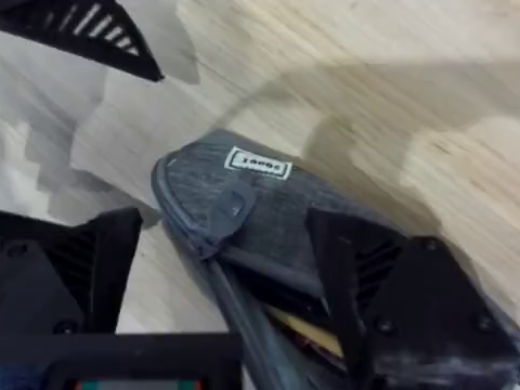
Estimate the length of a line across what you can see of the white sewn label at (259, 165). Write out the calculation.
True size: about 3.7 cm
Edge pixels: (228, 156), (288, 174)
Size in the image = sqrt((288 - 228)^2 + (174 - 156)^2) = 63 px
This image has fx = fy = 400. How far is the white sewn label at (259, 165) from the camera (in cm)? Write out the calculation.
Depth = focal length * true size / size in the image = 400 * 3.7 / 63 = 23.5 cm
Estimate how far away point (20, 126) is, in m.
0.316
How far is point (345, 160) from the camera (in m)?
0.256
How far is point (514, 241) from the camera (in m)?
0.238
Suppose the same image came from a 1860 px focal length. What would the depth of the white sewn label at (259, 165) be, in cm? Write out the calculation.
Depth = focal length * true size / size in the image = 1860 * 3.7 / 63 = 109.2 cm
